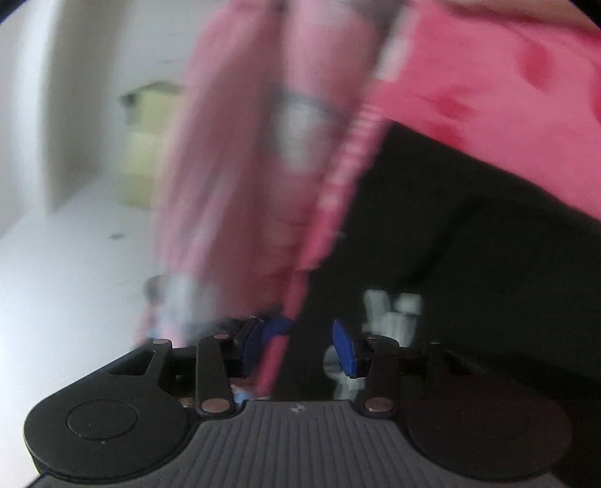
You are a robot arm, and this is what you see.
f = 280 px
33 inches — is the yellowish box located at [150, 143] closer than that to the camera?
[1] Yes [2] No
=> [2]
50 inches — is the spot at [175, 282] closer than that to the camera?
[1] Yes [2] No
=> [1]
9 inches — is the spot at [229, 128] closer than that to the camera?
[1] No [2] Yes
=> [1]
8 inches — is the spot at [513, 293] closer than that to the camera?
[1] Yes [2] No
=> [1]
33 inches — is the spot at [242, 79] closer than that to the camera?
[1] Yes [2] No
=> [1]
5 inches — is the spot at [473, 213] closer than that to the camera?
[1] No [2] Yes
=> [1]
